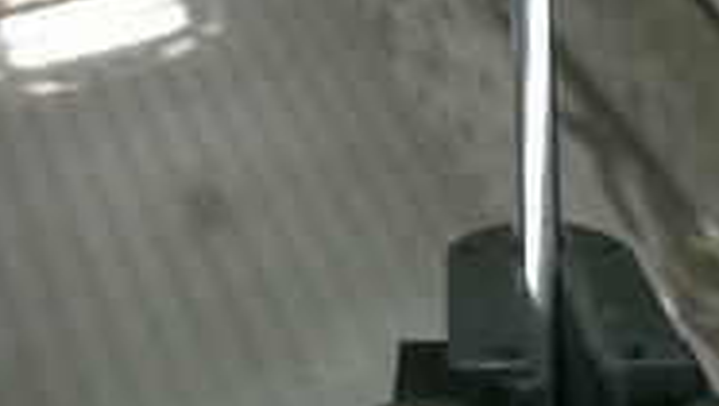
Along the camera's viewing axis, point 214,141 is 26 cm out.
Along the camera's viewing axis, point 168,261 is 24 cm out.
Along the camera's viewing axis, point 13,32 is 29 cm out.
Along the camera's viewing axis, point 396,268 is 24 cm out.
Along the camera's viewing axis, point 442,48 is 24 cm out.
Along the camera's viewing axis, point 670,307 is 17 cm out.
